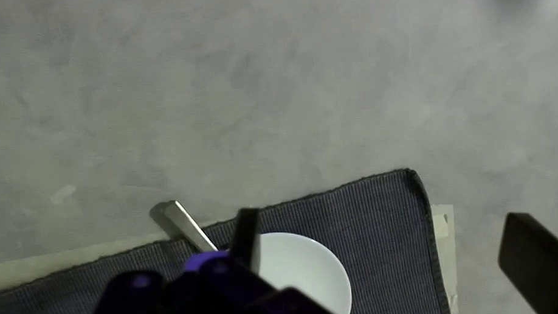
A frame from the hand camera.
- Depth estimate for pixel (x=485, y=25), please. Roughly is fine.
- Along the camera's viewing axis, pixel (x=485, y=25) is 0.38 m out.
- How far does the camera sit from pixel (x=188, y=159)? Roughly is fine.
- The z-distance from the camera to pixel (x=188, y=159) is 0.38 m.
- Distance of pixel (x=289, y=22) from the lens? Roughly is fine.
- As far as I can tell, pixel (x=289, y=22) is 0.36 m from the camera.
